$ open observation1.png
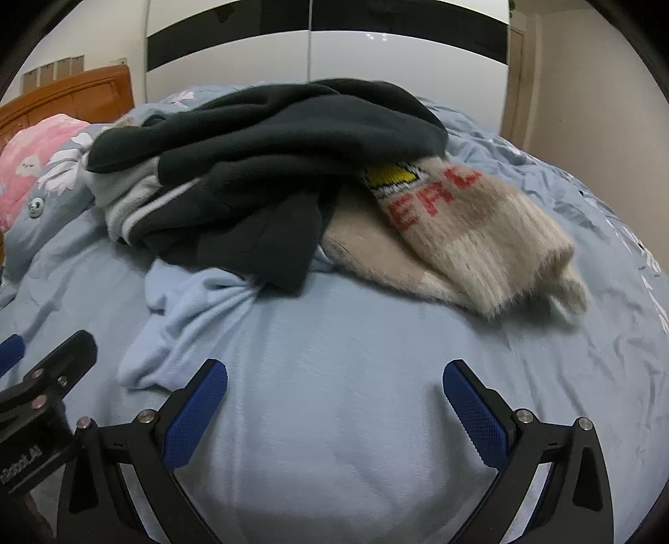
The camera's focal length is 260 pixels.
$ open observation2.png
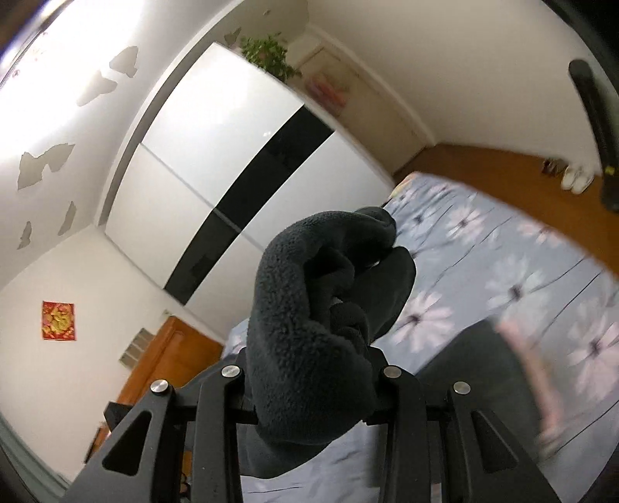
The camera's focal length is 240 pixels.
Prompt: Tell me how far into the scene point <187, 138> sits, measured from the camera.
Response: About 1446 mm

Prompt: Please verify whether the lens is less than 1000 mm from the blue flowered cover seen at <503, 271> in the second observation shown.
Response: Yes

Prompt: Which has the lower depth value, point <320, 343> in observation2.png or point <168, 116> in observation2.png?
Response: Point <320, 343> in observation2.png

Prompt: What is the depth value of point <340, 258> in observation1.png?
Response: About 173 mm

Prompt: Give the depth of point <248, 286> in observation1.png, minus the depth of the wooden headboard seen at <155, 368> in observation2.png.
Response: -1239 mm

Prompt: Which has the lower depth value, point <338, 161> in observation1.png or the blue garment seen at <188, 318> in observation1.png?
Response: The blue garment seen at <188, 318> in observation1.png

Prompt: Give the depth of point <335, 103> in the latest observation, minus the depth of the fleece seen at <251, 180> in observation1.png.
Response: 2269 mm

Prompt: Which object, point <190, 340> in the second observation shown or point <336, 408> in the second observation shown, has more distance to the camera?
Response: Point <190, 340> in the second observation shown

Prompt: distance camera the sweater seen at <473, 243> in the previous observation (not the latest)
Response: About 143 mm

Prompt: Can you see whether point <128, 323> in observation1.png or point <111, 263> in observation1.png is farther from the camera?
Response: Point <111, 263> in observation1.png

